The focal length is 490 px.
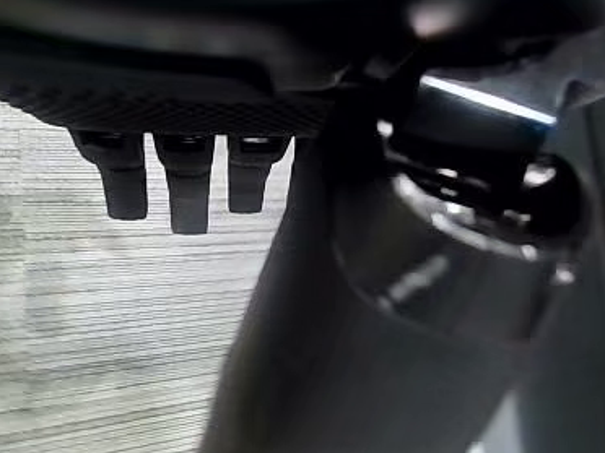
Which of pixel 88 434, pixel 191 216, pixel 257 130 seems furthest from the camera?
pixel 88 434

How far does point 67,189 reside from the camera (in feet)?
1.806

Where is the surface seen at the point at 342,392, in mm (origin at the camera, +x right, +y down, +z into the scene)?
(6, 24, 72)

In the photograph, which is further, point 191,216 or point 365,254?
point 191,216

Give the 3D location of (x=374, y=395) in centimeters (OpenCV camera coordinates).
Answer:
(1.0, 2.4, 7.2)

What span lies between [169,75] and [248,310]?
0.041m

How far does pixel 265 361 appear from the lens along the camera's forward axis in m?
0.078

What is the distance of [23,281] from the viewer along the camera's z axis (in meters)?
0.518

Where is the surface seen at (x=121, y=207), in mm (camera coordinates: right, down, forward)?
(-67, -7, 178)

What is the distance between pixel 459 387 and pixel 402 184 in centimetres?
3.0

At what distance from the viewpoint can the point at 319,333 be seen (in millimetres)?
71

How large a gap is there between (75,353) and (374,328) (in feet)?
1.824

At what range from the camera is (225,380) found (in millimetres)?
89

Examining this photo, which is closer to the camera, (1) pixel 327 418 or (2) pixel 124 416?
(1) pixel 327 418

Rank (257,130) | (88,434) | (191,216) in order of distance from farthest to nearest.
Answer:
(88,434)
(191,216)
(257,130)

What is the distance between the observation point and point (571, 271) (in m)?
0.065

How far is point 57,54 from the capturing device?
5.8 cm

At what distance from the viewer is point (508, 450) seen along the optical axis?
59.2 centimetres

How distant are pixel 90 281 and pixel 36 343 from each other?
8.8 cm

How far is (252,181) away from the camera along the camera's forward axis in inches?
5.97

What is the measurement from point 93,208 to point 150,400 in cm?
23.9

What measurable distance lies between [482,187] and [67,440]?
1.939 feet
